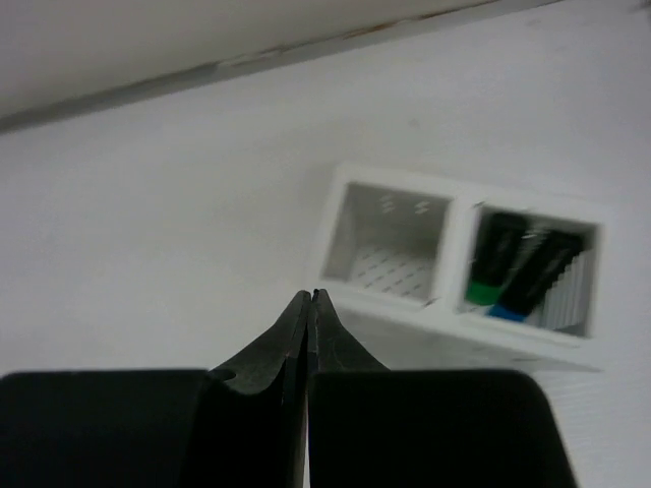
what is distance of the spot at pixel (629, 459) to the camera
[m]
The distance between the lens and the spot at pixel (629, 459) is 0.315 m.
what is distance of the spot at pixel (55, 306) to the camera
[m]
The distance between the lens and the spot at pixel (55, 306) is 0.464 m.
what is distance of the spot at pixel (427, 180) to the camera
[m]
The distance between the lens and the spot at pixel (427, 180) is 0.278 m.
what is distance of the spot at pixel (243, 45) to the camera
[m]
The distance between the lens and the spot at pixel (243, 45) is 0.501 m.
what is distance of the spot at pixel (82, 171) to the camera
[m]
The distance between the lens and the spot at pixel (82, 171) is 0.513 m.
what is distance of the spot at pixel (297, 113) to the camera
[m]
The distance between the lens and the spot at pixel (297, 113) is 0.469 m.
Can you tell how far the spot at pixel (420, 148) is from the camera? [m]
By my estimate, the spot at pixel (420, 148) is 0.424 m from the camera.
